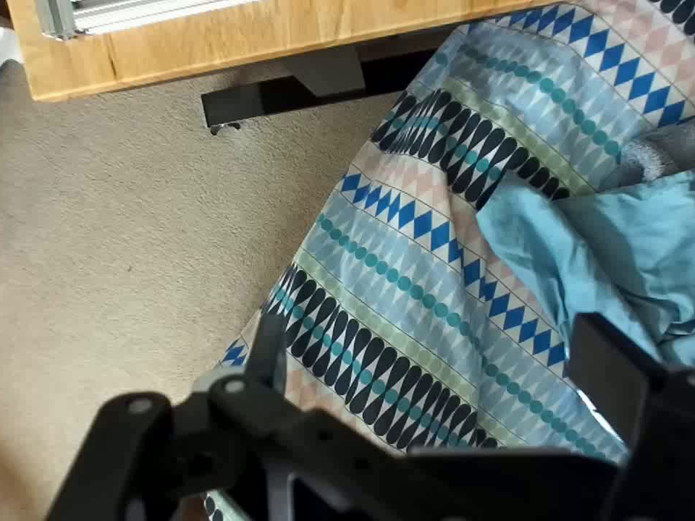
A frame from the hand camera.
[request] Does the wooden tabletop at [153, 58] sit beyond the 140 cm mark from the camera? Write 1 for yes and 0 for no.
[reply] 0
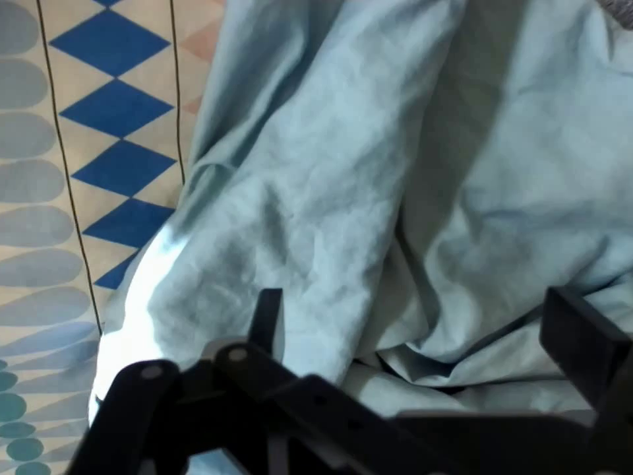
[request] Does point [413, 102] sit beyond the 21 cm mark from the camera? Write 1 for yes and 0 for no.
[reply] 0
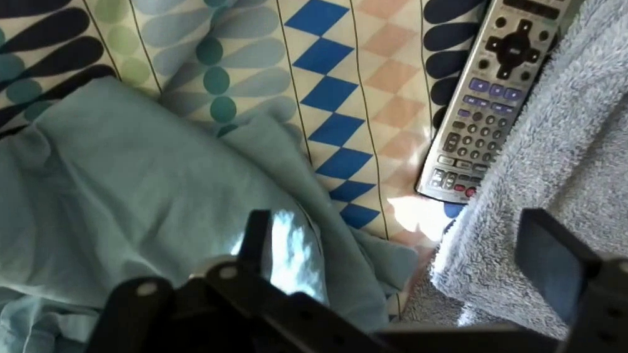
[request] Does the pillow case at [127, 187] sit beyond the 20 cm mark from the camera? Write 1 for yes and 0 for no.
[reply] 1
